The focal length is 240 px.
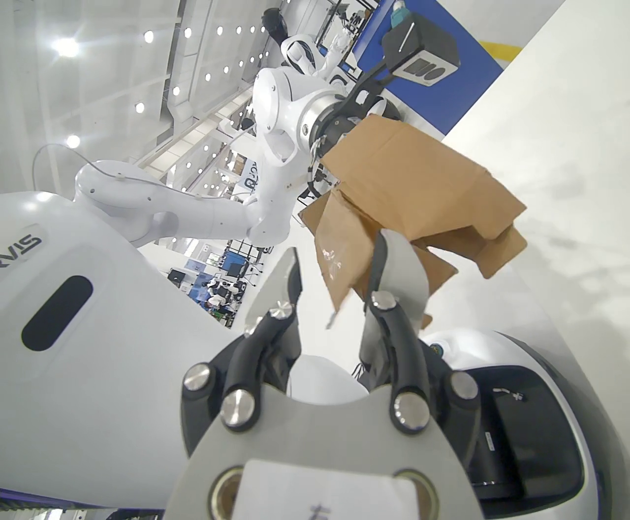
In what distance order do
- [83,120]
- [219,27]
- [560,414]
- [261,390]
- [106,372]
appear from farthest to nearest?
[219,27] → [83,120] → [560,414] → [106,372] → [261,390]

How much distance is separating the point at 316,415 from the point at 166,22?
6131mm

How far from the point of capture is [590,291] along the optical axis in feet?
0.826

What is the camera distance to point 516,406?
0.525 m

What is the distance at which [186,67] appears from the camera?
15.343ft

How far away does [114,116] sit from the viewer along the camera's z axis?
3.845 metres

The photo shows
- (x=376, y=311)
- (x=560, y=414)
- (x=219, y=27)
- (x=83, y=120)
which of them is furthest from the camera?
(x=219, y=27)

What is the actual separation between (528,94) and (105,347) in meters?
0.723

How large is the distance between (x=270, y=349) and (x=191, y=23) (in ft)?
21.668

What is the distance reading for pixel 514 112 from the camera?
0.440 m

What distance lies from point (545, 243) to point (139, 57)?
5.809m

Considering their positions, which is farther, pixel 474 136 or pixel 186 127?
pixel 186 127

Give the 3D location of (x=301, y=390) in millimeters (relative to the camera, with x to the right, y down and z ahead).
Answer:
(-31, 202, 329)

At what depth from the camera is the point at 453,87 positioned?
1.191 meters

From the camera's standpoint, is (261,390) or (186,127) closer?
(261,390)

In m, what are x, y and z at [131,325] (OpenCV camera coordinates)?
(-0.188, 0.076, 0.218)

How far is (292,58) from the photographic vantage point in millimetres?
1878

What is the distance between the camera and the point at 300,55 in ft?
6.126

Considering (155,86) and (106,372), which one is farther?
(155,86)

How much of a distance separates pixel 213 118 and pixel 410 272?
6880mm

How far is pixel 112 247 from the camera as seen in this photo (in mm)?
244

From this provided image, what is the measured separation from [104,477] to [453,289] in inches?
50.74

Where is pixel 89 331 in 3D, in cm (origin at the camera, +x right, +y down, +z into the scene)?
(-20.2, 7.2, 18.6)
